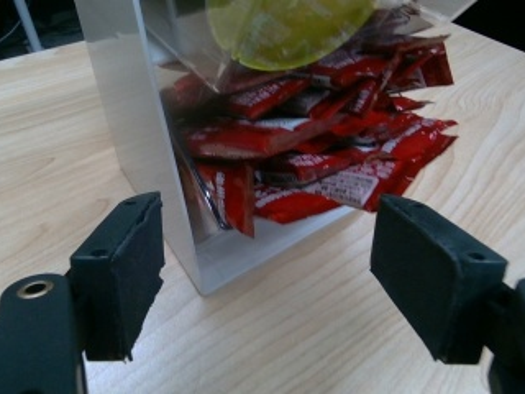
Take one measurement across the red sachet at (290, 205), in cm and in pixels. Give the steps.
Actual span ≈ 2.6 cm
Endpoints: (256, 202), (327, 209)
Span in the image = √((327 − 256)² + (209 − 202)²) = 71 px
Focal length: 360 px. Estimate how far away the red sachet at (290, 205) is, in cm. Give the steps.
Depth = focal length × actual span / span in the image = 360 × 2.6 / 71 = 13.2 cm
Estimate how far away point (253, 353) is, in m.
0.186
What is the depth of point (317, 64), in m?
0.125
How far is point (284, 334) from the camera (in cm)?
19.4
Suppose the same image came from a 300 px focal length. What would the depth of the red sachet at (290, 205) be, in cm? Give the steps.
Depth = focal length × actual span / span in the image = 300 × 2.6 / 71 = 11.0 cm
